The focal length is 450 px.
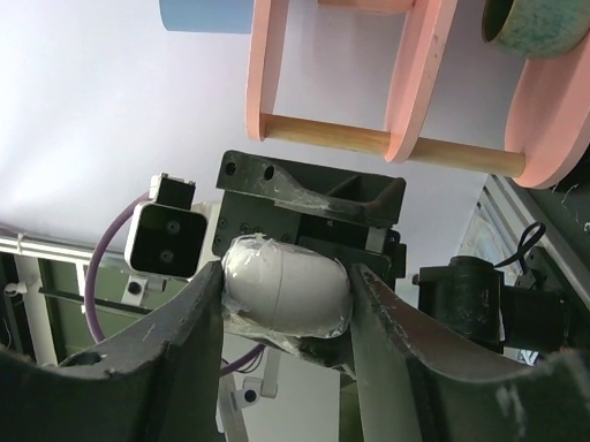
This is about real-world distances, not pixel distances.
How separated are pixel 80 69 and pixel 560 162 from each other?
658 mm

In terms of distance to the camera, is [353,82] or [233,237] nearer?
[233,237]

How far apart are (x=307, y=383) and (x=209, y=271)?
263.8 cm

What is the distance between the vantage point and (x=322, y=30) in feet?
2.026

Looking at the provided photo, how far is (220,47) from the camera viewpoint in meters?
0.639

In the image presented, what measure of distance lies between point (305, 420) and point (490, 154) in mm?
2331

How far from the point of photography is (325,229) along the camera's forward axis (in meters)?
0.247

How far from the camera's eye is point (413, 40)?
0.495 meters

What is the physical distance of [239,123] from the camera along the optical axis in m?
0.702

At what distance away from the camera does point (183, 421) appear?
7.4 cm

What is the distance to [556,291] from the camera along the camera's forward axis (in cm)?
46.6

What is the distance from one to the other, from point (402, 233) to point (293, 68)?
342mm

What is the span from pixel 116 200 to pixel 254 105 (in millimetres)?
447

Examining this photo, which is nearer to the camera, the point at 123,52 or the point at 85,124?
the point at 123,52

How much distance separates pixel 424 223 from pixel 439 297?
1.185 feet

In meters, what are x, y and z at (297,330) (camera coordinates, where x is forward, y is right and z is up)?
(0.133, 0.001, -0.032)

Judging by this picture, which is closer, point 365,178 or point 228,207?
point 365,178

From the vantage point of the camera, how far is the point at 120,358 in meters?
0.072

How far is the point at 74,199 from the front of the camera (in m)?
0.805

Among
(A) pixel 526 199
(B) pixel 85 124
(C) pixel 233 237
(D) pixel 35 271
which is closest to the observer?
(C) pixel 233 237

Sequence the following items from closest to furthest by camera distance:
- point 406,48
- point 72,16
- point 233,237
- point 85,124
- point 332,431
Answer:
point 233,237 < point 406,48 < point 72,16 < point 85,124 < point 332,431

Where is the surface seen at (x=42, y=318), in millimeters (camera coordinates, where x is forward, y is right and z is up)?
(2989, -1681, -648)

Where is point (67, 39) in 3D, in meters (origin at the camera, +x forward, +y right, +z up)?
(0.648, -0.333, 0.265)
